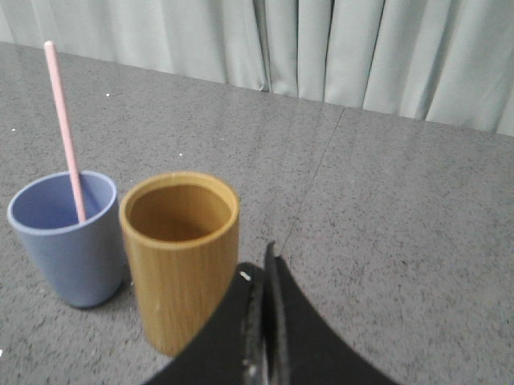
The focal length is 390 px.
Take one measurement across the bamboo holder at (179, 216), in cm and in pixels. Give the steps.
Real span ≈ 7.4 cm
Edges: (131, 271), (237, 252)
Span in the image = √((237 - 131)² + (271 - 252)²) = 108 px
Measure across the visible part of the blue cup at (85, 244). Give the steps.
Real span ≈ 11.6 cm
Edges: (46, 176), (114, 292)
Span in the image = √((114 - 46)² + (292 - 176)²) = 134 px
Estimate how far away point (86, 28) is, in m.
0.819
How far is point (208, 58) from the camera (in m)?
0.767
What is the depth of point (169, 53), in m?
0.790
